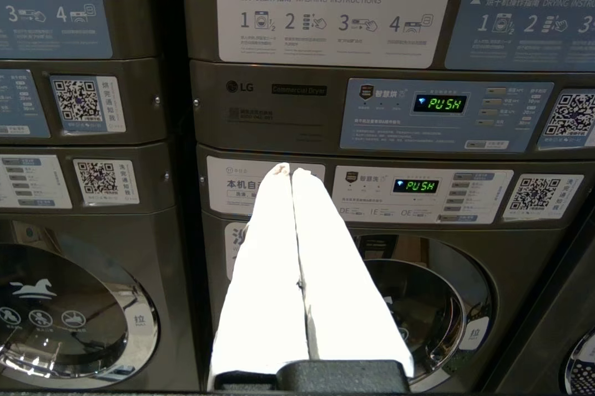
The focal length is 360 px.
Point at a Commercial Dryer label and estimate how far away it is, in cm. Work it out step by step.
Location: (298, 90)
Opposite edges: (271, 88), (326, 91)
Apparent size = √((326 − 271)² + (91 − 88)²) = 55 px
Physical size ≈ 7.7 cm
Distance = focal length × physical size ÷ apparent size = 360 × 7.7 ÷ 55 = 50.4 cm
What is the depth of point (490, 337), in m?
0.795
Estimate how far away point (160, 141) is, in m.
0.610
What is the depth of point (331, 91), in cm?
51.0
